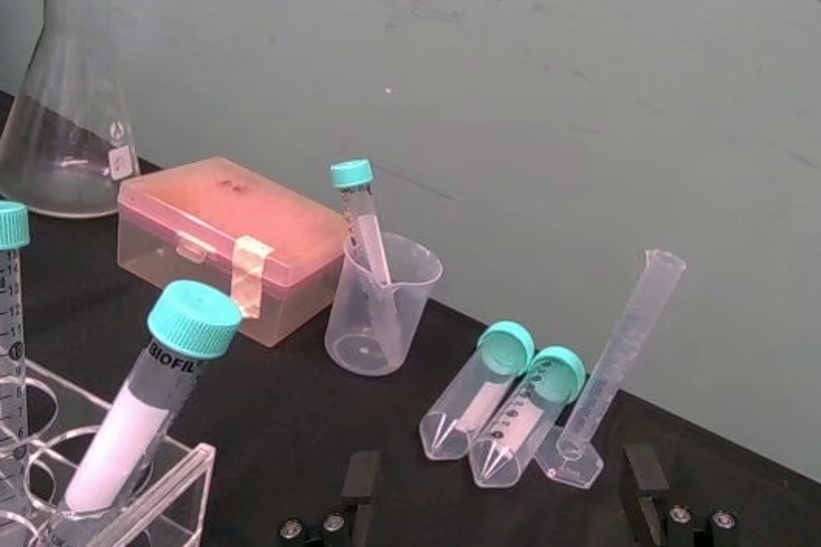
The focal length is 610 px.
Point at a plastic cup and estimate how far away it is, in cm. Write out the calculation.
Location: (380, 319)
Endpoints: (346, 367), (402, 236)
Apparent span = sqrt((402 - 346)^2 + (367 - 236)^2) = 142 px
Physical span: about 8.3 cm
Distance from the camera = focal length * physical span / apparent span = 610 * 8.3 / 142 = 35.7 cm
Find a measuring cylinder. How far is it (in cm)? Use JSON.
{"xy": [625, 350], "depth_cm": 30.7}
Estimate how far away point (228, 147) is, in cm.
79.1
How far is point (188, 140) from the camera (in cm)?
80.8
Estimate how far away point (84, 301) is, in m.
0.33
